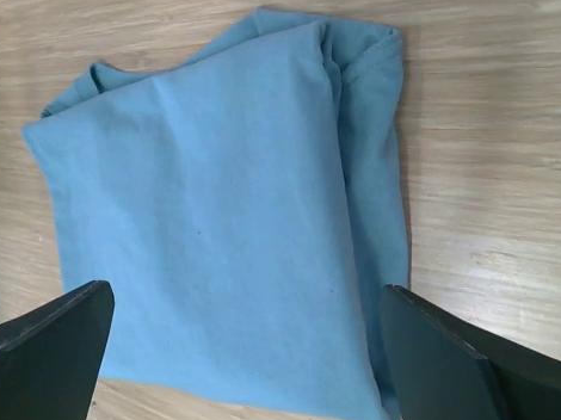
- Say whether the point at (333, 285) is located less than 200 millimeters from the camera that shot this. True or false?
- False
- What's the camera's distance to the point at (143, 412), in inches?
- 16.1 inches
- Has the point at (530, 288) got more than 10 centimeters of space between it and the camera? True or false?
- True
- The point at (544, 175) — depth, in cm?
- 22.2 centimeters
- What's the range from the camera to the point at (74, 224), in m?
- 0.351 meters
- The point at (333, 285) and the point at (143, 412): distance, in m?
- 0.269 meters
